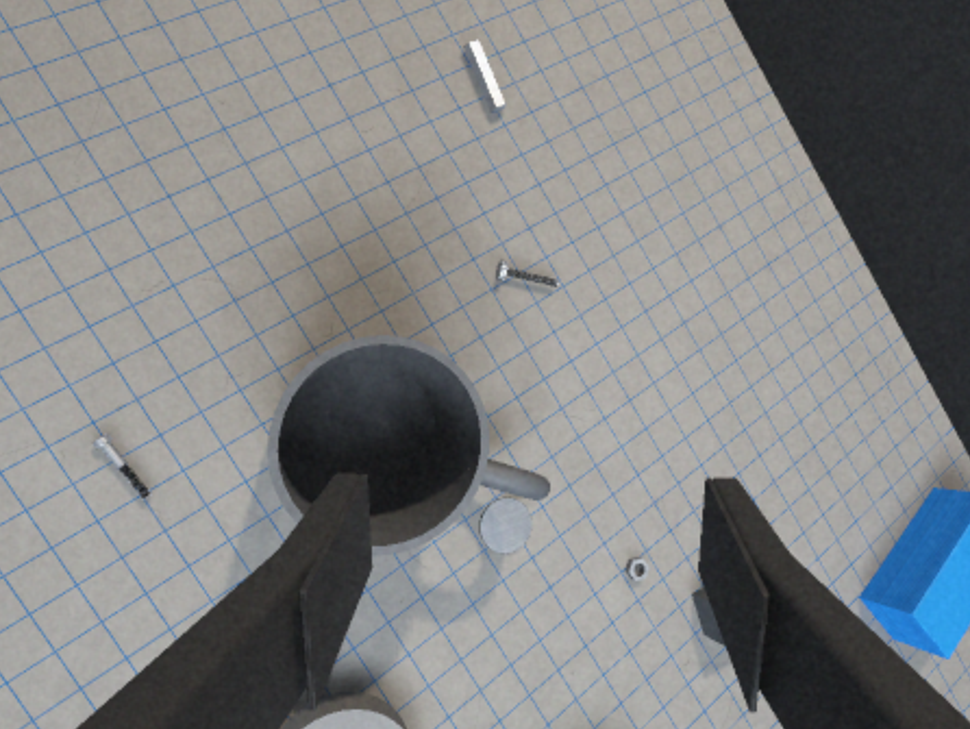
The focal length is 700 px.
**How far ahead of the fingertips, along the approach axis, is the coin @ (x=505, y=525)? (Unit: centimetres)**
Around 14.5 centimetres to go.

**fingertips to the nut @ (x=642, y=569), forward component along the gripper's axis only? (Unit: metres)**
0.158 metres ahead.

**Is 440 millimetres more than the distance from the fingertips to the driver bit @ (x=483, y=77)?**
yes

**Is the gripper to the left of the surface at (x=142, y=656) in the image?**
no

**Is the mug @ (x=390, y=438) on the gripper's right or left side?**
Left, I think.

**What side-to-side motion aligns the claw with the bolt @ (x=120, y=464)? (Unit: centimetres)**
My estimate is 15.9 centimetres left.

